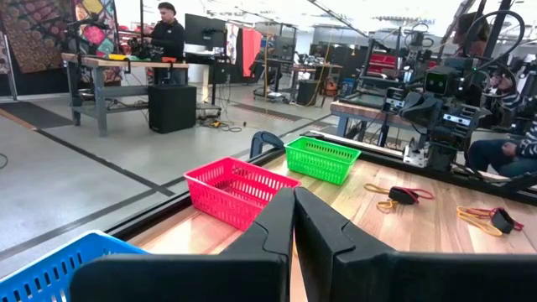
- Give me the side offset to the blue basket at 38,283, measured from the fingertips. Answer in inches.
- Left by 8.0 inches
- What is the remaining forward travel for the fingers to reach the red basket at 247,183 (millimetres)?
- 334 millimetres
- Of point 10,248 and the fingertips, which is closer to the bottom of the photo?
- Point 10,248
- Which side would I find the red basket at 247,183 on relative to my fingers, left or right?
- Left
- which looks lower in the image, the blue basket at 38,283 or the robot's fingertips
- The blue basket at 38,283
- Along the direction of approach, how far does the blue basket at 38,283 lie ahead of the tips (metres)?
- 0.077 metres
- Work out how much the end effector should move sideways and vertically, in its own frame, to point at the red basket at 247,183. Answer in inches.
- Left by 2.0 inches, then down by 6.2 inches
